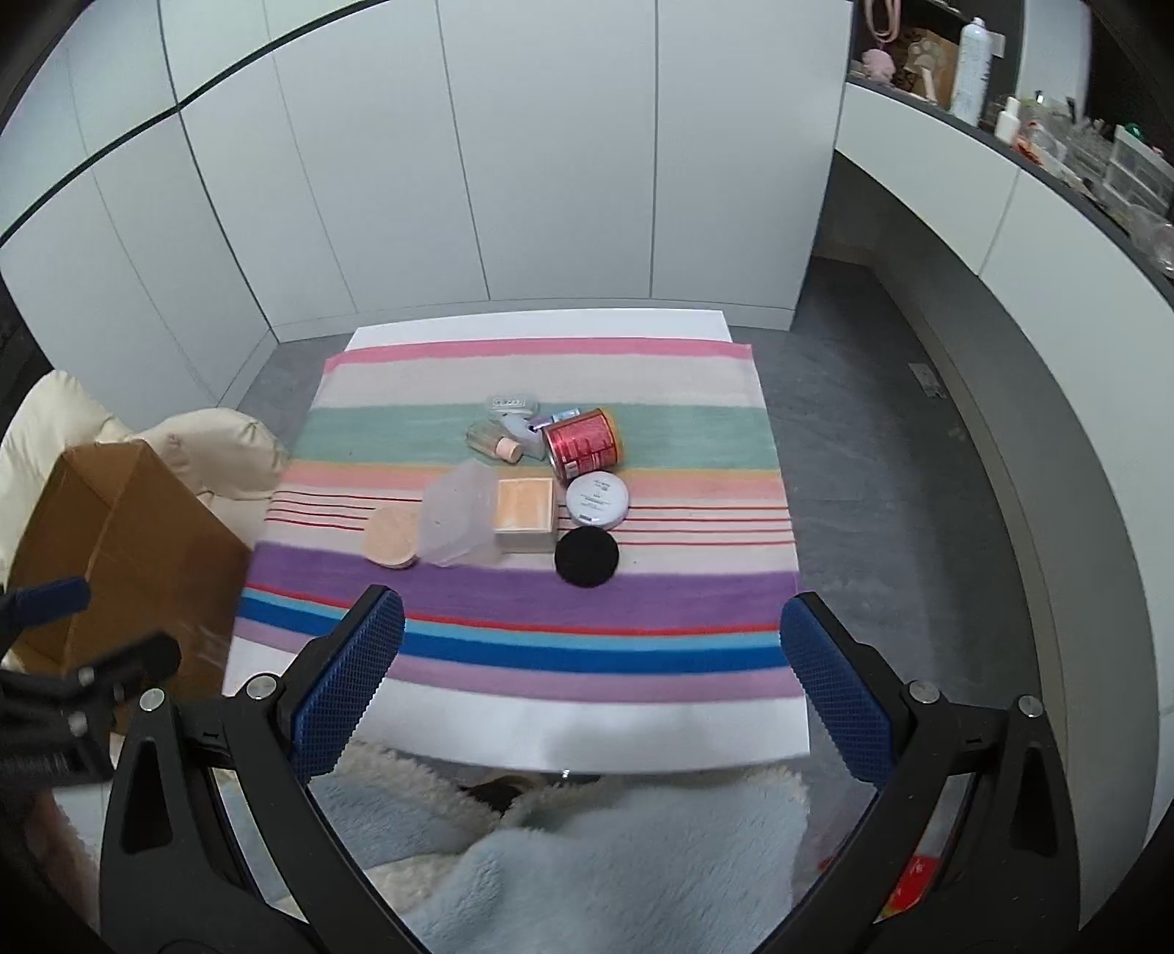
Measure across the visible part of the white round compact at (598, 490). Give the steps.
Real span ≈ 5.2 cm
Edge pixels: (593, 526), (601, 471)
Apparent span = √((601 - 593)² + (526 - 471)²) = 56 px
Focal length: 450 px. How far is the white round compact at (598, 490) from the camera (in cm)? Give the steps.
Distance from the camera = focal length × real span / apparent span = 450 × 5.2 / 56 = 41.8 cm
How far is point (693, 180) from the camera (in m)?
0.918
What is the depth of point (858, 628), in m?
0.744
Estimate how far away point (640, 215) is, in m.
1.013
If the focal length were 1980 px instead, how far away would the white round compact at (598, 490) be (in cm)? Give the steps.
Distance from the camera = focal length × real span / apparent span = 1980 × 5.2 / 56 = 183.9 cm
